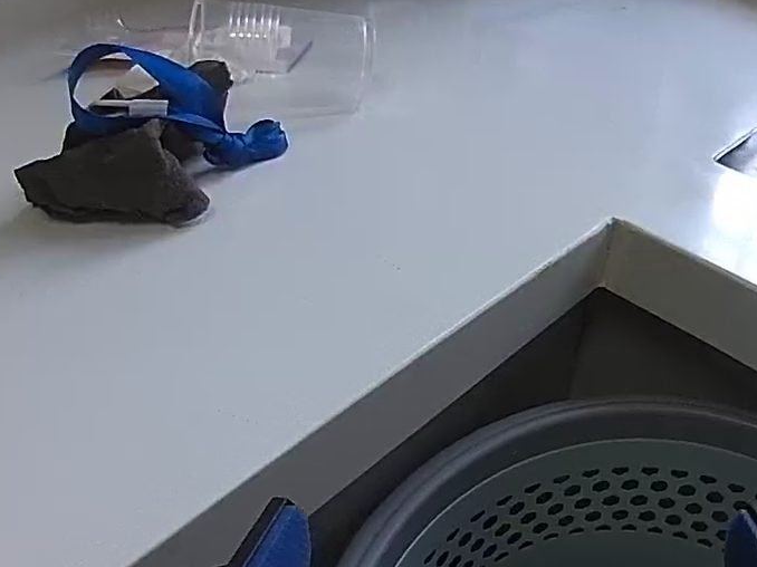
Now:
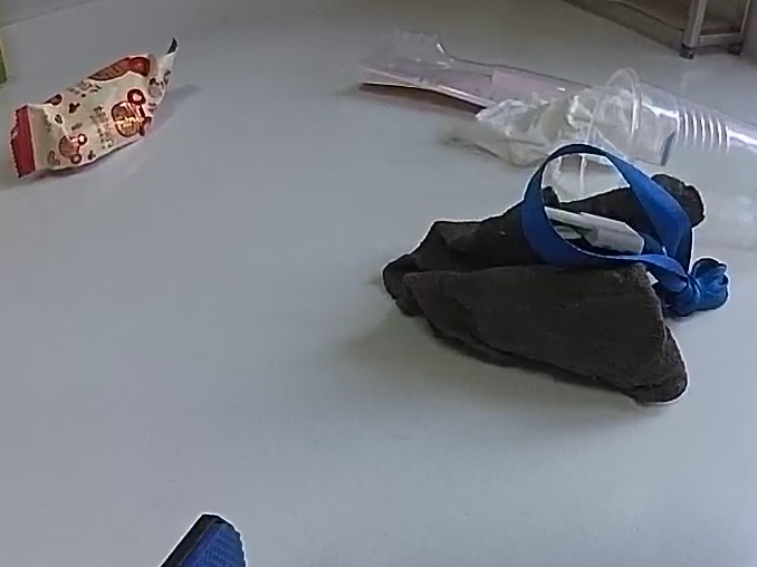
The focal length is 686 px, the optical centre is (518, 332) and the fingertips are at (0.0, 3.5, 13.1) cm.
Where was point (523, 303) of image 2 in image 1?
[78, 167]
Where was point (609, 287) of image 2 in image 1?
[129, 140]
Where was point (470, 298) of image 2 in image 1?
[50, 174]
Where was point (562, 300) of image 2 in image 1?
[101, 158]
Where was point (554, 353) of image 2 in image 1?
[101, 198]
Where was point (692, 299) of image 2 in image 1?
[234, 148]
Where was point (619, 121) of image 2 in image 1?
[231, 41]
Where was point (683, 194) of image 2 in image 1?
[212, 68]
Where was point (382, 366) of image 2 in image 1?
[6, 242]
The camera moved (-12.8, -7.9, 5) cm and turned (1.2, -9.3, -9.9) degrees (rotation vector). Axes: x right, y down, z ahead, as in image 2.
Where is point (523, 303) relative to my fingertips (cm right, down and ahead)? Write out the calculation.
Same point in image 1: (78, 167)
Lens distortion: too large to triangulate
Estimated depth ≈ 20.9 cm
Right of the camera = (x - centre x) · depth / focal length = (523 - 518) · 20.9 / 686 = 0.2 cm
Down from the camera = (y - centre y) · depth / focal length = (303 - 332) · 20.9 / 686 = -0.9 cm
From the fingertips = (right, down, depth) - fingertips = (0.2, -0.9, 20.9) - (0.0, 3.5, 13.1) = (0.2, -4.4, 7.8) cm
Would the fingertips close on that exact spot? no
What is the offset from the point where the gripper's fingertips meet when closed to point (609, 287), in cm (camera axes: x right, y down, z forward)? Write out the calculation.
Same point in image 1: (129, 140)
Lens distortion: too large to triangulate
Estimated depth ≈ 20.4 cm
Right of the camera = (x - centre x) · depth / focal length = (609 - 518) · 20.4 / 686 = 2.7 cm
Down from the camera = (y - centre y) · depth / focal length = (287 - 332) · 20.4 / 686 = -1.3 cm
From the fingertips = (right, down, depth) - fingertips = (2.7, -1.3, 20.4) - (0.0, 3.5, 13.1) = (2.7, -4.8, 7.3) cm
Would the fingertips close on that exact spot? no
